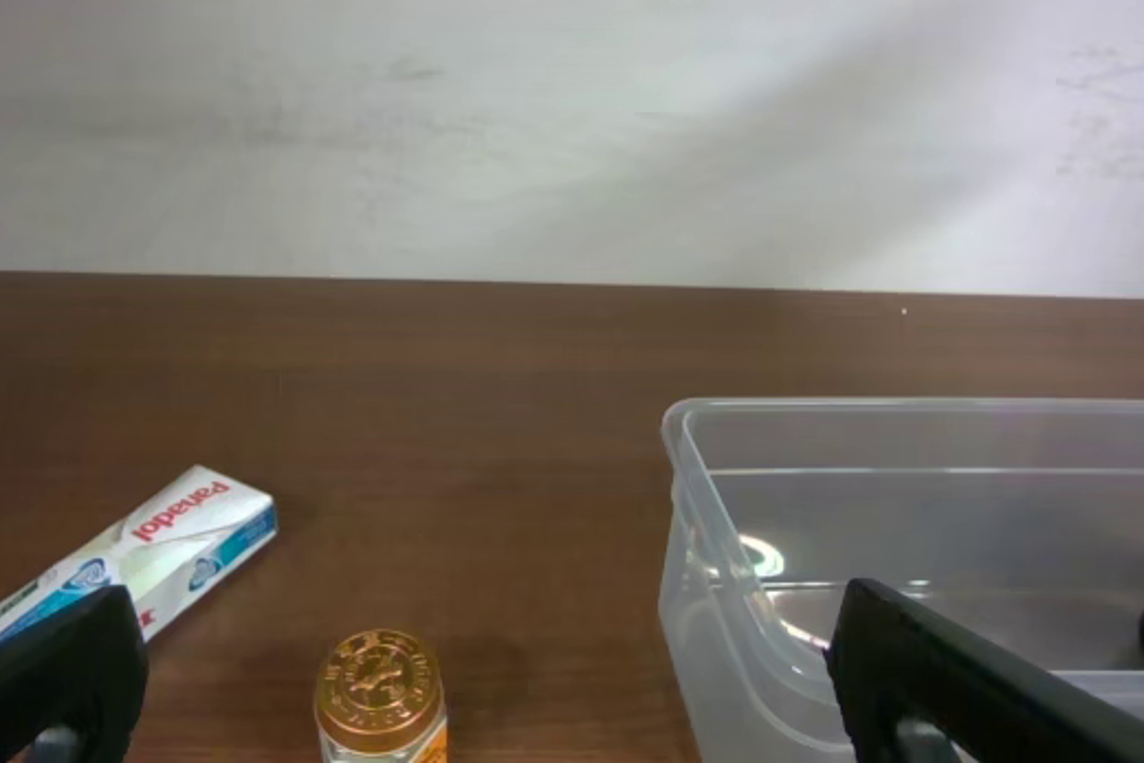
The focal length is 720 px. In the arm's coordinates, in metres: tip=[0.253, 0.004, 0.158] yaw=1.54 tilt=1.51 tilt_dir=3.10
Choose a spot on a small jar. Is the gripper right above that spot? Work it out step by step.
Small jar: at (383, 720)
Going straight down, the gripper lands: below the picture
Offset right in the picture ~ -0.027 m
Offset up in the picture ~ 0.068 m
Picture right, in the arm's axes = (cos(yaw), sin(yaw)) = (cos(1.54), sin(1.54)) = (0.031, 1.000)
Picture up, in the arm's axes = (-sin(yaw), cos(yaw)) = (-1.000, 0.031)
Move = offset right * picture right + offset up * picture up = -0.027 * (0.031, 1.000) + 0.068 * (-1.000, 0.031) = (-0.069, -0.025) m
New position = tip + move = (0.253, 0.004) + (-0.069, -0.025) = (0.184, -0.021) m
Length of the move = sqrt((-0.069)**2 + (-0.025)**2) = 0.073 m
Lined up (within 0.02 m)? 0.073 >= 0.02, so no
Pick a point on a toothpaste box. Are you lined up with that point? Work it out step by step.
Toothpaste box: at (196, 531)
Going straight down, the gripper lands: below the picture
Offset right in the picture ~ -0.123 m
Offset up in the picture ~ 0.169 m
Picture right, in the arm's axes = (cos(yaw), sin(yaw)) = (cos(1.54), sin(1.54)) = (0.031, 1.000)
Picture up, in the arm's axes = (-sin(yaw), cos(yaw)) = (-1.000, 0.031)
Move = offset right * picture right + offset up * picture up = -0.123 * (0.031, 1.000) + 0.169 * (-1.000, 0.031) = (-0.173, -0.118) m
New position = tip + move = (0.253, 0.004) + (-0.173, -0.118) = (0.080, -0.114) m
Length of the move = sqrt((-0.173)**2 + (-0.118)**2) = 0.209 m
Lined up (within 0.02 m)? 0.209 >= 0.02, so no
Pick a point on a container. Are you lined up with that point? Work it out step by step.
Container: at (1008, 506)
Going straight down, the gripper lands: below the picture
Offset right in the picture ~ 0.234 m
Offset up in the picture ~ 0.176 m
Picture right, in the arm's axes = (cos(yaw), sin(yaw)) = (cos(1.54), sin(1.54)) = (0.031, 1.000)
Picture up, in the arm's axes = (-sin(yaw), cos(yaw)) = (-1.000, 0.031)
Move = offset right * picture right + offset up * picture up = 0.234 * (0.031, 1.000) + 0.176 * (-1.000, 0.031) = (-0.169, 0.239) m
New position = tip + move = (0.253, 0.004) + (-0.169, 0.239) = (0.084, 0.243) m
Length of the move = sqrt((-0.169)**2 + 0.239**2) = 0.293 m
Lined up (within 0.02 m)? 0.293 >= 0.02, so no
